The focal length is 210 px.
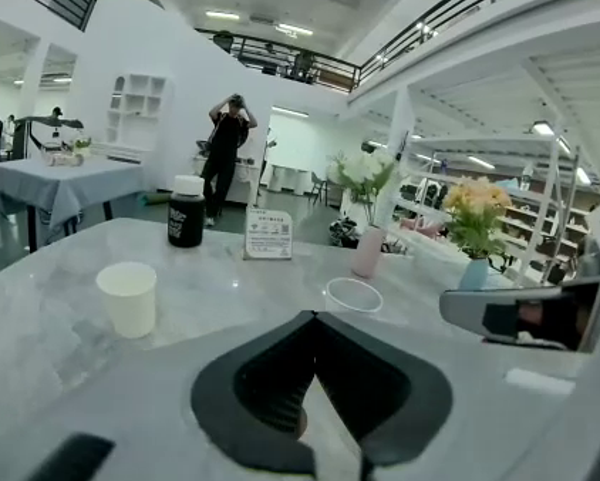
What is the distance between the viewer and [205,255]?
1.515ft

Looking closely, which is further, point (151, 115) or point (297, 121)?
point (297, 121)

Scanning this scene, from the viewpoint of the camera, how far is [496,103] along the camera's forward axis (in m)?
2.070

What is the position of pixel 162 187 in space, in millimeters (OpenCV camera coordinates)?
(-2161, -773, 3010)

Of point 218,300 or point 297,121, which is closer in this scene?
point 218,300

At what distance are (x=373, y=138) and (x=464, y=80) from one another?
11.637 ft

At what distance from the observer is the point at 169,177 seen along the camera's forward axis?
9.804ft

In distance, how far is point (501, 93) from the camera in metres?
1.768

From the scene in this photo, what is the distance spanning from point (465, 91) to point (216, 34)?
5.227 m

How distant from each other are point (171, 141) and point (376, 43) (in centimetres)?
544.5

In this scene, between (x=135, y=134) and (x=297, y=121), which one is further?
(x=297, y=121)

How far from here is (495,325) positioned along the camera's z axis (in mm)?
101

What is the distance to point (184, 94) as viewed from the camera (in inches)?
102.69

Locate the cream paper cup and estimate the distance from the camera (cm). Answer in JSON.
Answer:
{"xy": [127, 298], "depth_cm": 20.0}

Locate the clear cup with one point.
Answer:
(353, 295)

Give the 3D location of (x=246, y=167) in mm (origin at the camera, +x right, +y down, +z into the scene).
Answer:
(-798, -1063, 3003)

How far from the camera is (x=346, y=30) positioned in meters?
4.333

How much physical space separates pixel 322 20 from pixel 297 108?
3083 millimetres

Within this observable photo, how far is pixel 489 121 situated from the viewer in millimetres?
2823
